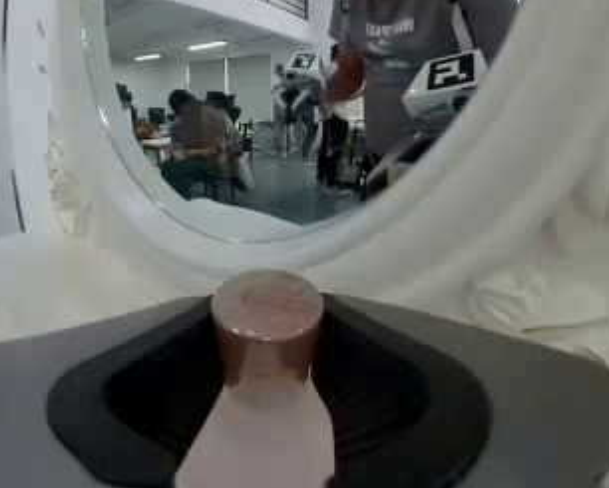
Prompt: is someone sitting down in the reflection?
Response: yes, on the left side

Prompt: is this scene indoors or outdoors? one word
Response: indoors

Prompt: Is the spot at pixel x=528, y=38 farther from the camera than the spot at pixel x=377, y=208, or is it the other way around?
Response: The spot at pixel x=377, y=208.

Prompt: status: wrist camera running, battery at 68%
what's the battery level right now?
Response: the battery is at 68%.

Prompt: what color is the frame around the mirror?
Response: white

